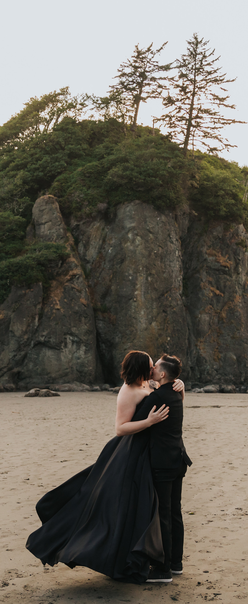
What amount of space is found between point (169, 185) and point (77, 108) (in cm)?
1209

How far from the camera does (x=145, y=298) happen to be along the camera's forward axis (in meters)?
25.7

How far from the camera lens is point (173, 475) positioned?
3.46m

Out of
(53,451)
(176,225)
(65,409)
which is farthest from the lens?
(176,225)

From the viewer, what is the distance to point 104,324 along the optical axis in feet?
85.5

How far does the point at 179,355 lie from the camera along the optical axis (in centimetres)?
2611

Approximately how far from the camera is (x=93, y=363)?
2498cm

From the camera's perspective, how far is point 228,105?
3006cm

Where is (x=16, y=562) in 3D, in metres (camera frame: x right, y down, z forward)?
(-0.89, 2.14, 3.73)

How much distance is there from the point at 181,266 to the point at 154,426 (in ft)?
82.9

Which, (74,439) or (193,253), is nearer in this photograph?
(74,439)

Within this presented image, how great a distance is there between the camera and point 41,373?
23.3 m

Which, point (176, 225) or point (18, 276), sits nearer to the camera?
point (18, 276)

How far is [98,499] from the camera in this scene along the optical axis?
3424 millimetres

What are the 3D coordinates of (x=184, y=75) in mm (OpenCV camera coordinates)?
(4114, -15436, 30922)

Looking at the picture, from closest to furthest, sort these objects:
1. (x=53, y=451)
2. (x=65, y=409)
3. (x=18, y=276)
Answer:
(x=53, y=451) < (x=65, y=409) < (x=18, y=276)

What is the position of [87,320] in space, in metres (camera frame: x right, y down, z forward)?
(-2.02, 1.03, 25.28)

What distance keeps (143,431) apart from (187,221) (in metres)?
27.4

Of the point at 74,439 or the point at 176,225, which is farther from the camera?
the point at 176,225

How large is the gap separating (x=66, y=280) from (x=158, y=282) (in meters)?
5.31

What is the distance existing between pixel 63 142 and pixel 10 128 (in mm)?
7007

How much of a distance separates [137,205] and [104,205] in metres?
2.09

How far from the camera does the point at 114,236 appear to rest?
26.9 metres
